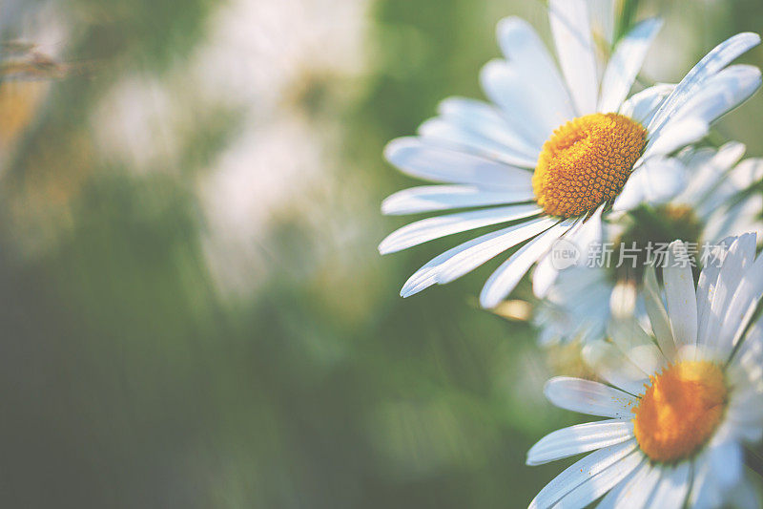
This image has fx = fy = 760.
Going straight from the yellow disc floret at column 587, row 163 to the white petal at column 453, row 224 covers 0.6 inches.
From where the picture was taken, the yellow disc floret at column 587, row 163 is about 3.3 inches away.
Looking through the camera, the white petal at column 453, row 224 is about 3.5 inches away.
Relative to pixel column 652, row 358, pixel column 515, row 40 is further back by 1.1 inches.
